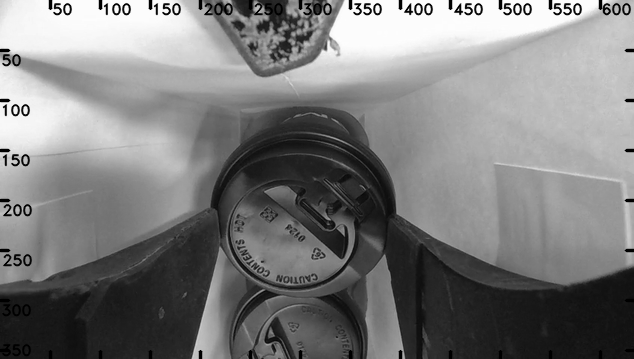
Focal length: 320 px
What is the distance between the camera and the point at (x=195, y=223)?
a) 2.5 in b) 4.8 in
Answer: b
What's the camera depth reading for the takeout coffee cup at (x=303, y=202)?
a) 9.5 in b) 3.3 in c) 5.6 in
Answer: c
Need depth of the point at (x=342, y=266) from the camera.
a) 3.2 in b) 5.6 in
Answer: b
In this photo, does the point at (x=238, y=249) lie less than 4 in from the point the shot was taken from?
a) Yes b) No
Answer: b
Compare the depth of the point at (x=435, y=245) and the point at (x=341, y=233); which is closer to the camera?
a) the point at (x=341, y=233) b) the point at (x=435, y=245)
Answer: b
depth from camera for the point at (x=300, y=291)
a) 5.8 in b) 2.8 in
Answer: a
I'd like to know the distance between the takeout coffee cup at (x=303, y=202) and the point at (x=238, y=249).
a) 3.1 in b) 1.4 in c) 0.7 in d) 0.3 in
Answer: b
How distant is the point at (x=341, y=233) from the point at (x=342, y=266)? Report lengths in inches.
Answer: 0.6 in
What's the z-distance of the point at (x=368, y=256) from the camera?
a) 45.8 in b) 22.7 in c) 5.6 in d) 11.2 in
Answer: c
